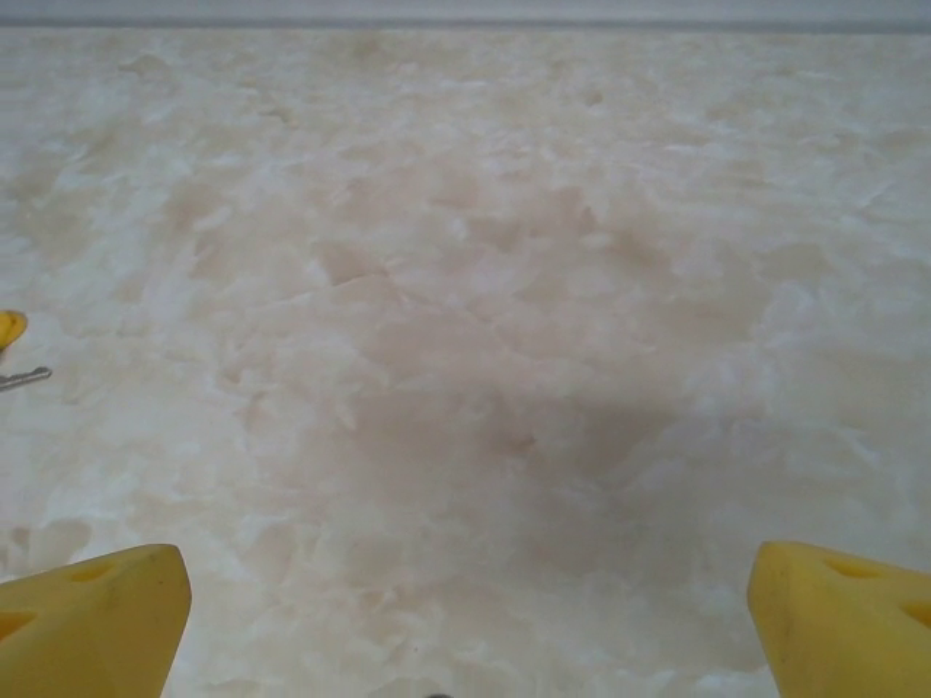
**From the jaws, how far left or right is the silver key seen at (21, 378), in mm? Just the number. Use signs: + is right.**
-243

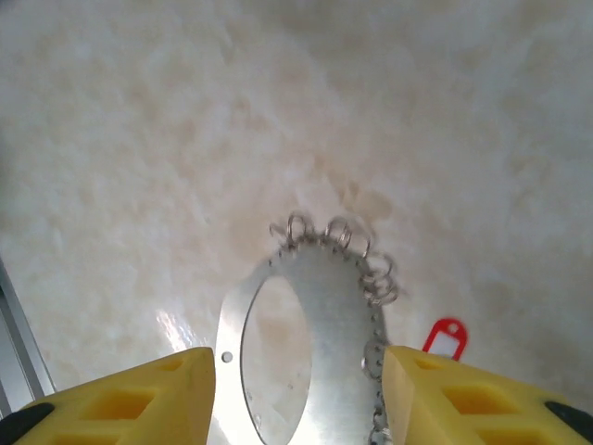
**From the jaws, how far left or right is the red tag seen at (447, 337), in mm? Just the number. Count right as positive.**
+98

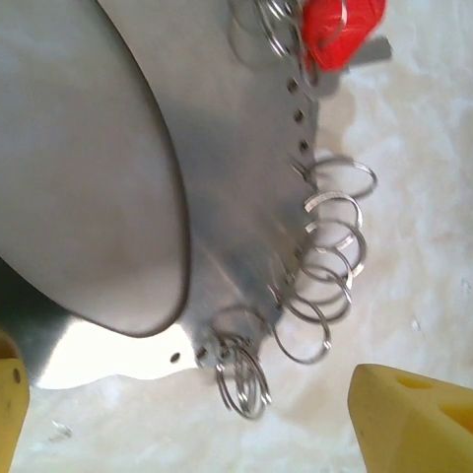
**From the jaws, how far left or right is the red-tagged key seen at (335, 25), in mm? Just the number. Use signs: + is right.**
+45

